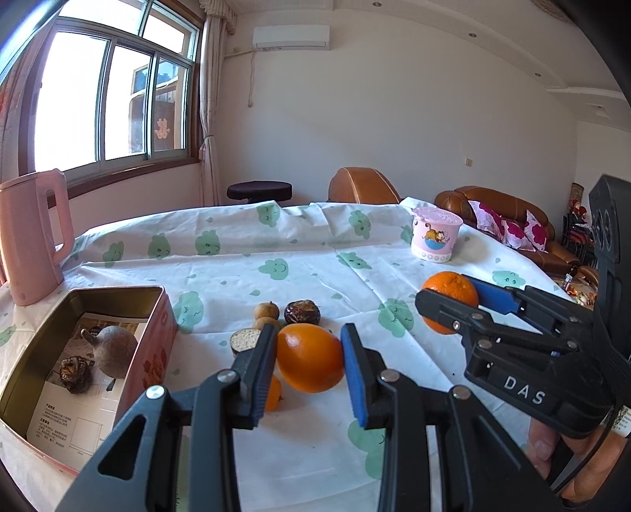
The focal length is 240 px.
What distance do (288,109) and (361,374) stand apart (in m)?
2.604

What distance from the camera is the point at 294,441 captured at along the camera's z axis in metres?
0.134

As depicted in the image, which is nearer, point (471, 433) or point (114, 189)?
point (471, 433)

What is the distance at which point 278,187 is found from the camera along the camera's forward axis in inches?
78.85

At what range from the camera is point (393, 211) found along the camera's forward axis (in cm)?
49.9

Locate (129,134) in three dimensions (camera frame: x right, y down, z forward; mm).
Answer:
(-1257, -946, 1133)

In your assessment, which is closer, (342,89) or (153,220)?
(153,220)

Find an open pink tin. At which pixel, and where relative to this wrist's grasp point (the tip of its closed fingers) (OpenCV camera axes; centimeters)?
[156, 335], offset (-13.1, 2.2, 4.2)

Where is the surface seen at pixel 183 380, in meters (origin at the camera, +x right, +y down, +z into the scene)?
(-0.106, 0.094, 0.168)

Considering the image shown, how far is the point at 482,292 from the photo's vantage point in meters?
0.146

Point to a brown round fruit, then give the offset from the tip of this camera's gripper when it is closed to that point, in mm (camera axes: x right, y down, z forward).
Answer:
(114,351), offset (-156, 31, 9)

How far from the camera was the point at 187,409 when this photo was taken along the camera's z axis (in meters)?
0.063

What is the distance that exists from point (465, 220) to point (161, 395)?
2.577 m

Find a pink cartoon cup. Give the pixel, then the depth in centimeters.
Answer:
[436,234], 38.2 centimeters

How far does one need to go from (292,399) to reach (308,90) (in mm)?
2628

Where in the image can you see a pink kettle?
(32, 240)

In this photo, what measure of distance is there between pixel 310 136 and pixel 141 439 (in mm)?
2571

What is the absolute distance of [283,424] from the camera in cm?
14.6

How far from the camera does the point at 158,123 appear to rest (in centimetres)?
144.7

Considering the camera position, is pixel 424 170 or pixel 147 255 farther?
pixel 424 170

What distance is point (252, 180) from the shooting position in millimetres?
2397
